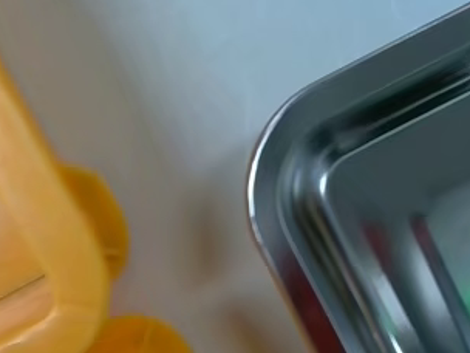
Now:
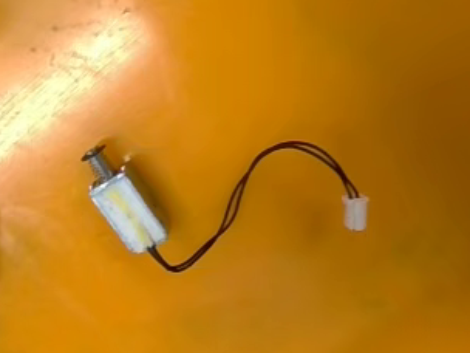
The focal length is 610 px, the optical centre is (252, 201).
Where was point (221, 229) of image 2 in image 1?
out of view
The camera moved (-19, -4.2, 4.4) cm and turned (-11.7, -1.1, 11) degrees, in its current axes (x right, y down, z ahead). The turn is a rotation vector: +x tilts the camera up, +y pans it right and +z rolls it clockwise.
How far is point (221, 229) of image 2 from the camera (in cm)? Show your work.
In image 1: out of view, so can't triangulate
Depth by eye ≈ 16.7 cm
